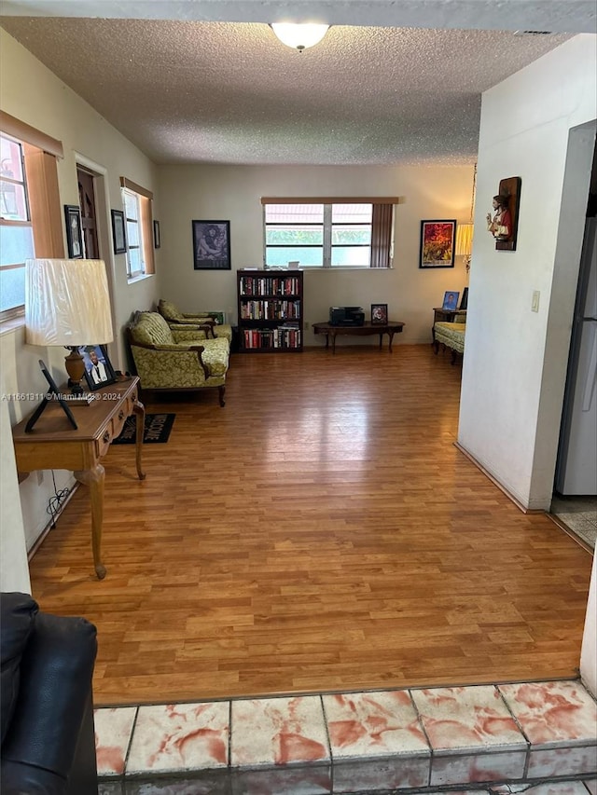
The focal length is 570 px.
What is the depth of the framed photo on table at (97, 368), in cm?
324.8
